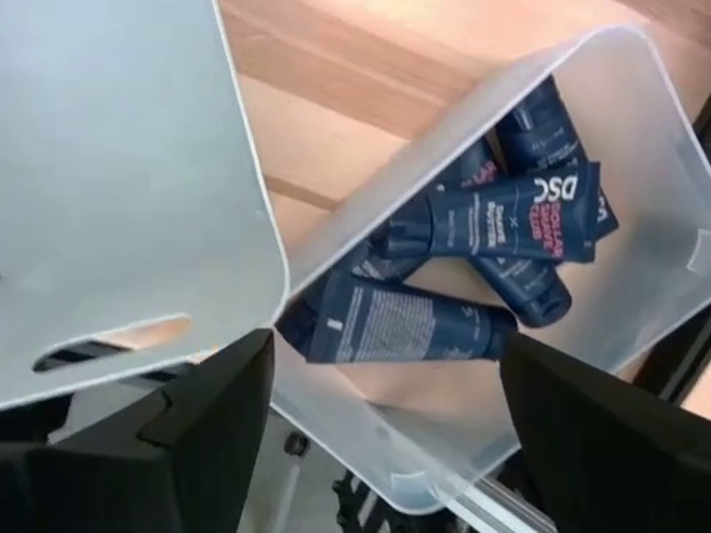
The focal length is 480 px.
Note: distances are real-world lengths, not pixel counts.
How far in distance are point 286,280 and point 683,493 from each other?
11.5 centimetres

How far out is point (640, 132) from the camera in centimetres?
19.6

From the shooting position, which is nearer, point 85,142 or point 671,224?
point 85,142

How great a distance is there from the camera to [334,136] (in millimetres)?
220

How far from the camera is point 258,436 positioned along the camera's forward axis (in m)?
0.093

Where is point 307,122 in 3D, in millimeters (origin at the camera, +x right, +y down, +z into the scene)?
(-22, -65, 216)

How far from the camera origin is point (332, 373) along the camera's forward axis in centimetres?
25.7

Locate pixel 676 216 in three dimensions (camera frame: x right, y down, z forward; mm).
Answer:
(145, -22, 220)

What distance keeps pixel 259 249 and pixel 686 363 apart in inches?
9.85

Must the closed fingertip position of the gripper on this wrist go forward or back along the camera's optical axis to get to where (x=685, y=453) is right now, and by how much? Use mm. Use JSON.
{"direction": "back", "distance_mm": 51}

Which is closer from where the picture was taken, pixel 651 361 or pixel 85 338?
pixel 85 338

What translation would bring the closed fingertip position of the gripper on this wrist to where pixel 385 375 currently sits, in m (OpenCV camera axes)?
(0.009, 0.042, 0.159)

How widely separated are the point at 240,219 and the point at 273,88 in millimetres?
60

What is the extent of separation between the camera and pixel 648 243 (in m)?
0.242

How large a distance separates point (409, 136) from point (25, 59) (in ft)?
0.534

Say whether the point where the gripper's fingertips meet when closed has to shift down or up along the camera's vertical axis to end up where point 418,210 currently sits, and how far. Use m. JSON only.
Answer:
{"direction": "up", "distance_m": 0.041}

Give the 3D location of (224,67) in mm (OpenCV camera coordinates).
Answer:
(-55, -84, 200)

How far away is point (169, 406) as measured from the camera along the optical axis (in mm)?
68

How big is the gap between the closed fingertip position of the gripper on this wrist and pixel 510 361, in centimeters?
2.6

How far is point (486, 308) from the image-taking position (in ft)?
0.784

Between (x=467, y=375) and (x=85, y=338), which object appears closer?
(x=85, y=338)

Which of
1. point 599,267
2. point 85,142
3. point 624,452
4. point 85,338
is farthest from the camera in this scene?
point 599,267

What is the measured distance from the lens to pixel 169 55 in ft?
0.640

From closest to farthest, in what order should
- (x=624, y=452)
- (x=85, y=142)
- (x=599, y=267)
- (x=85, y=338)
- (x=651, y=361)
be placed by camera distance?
(x=624, y=452) → (x=85, y=338) → (x=85, y=142) → (x=599, y=267) → (x=651, y=361)

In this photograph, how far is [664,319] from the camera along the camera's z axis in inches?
8.36

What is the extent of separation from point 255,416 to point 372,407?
0.621 ft

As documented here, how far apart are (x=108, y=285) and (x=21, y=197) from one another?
5.2 cm
